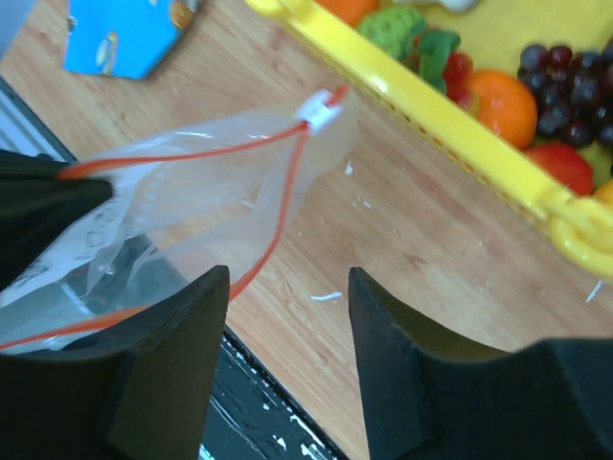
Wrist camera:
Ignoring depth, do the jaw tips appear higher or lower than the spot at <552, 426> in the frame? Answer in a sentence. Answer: In the frame, the jaw tips appear higher than the spot at <552, 426>.
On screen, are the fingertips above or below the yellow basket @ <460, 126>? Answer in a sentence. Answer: In the picture, the fingertips are below the yellow basket @ <460, 126>.
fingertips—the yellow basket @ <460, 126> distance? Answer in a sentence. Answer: The distance from the fingertips to the yellow basket @ <460, 126> is 0.091 m.
